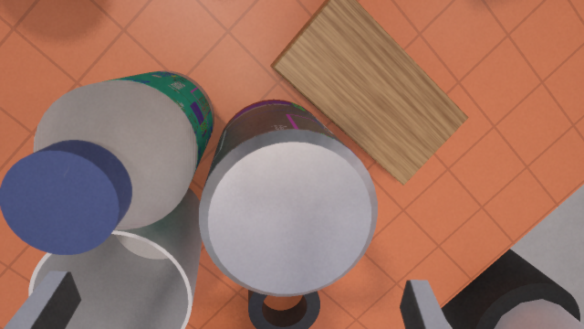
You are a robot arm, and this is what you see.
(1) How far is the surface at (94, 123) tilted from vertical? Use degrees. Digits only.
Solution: 28
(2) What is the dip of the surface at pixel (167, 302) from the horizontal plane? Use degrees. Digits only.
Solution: 88
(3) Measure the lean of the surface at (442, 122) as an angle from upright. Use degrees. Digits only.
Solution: 90
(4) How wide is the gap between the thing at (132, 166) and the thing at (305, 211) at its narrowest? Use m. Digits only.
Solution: 0.006
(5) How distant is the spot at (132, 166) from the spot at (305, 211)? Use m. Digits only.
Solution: 0.067
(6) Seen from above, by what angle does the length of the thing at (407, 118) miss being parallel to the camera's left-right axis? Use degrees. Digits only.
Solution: 42
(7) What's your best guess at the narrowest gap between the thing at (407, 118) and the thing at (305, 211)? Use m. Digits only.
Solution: 0.005
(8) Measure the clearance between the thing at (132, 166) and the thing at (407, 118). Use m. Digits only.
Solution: 0.043
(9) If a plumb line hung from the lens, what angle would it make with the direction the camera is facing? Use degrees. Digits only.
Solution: 17
